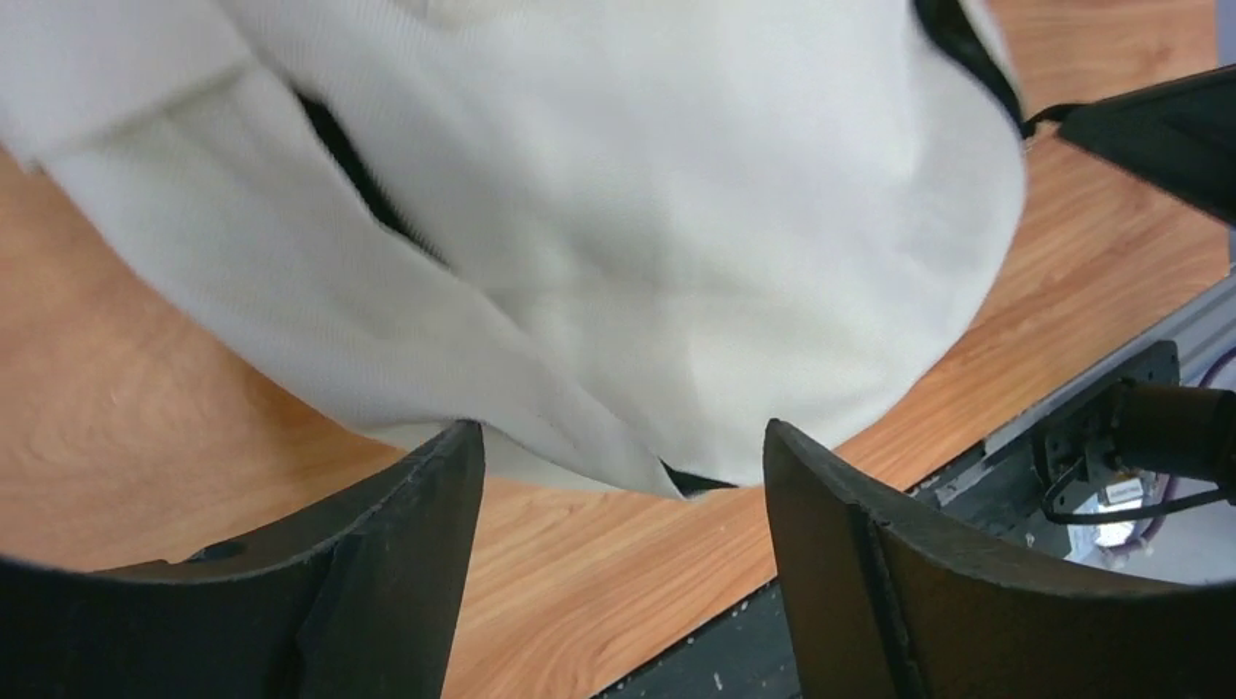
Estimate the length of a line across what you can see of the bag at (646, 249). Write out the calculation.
Real size ≈ 29.8 cm
Edges: (114, 249), (1007, 249)
Size in pixels = 1007 - 114 = 893 px
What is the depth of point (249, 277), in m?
0.153
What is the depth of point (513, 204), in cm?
17.1
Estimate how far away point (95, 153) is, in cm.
14.1
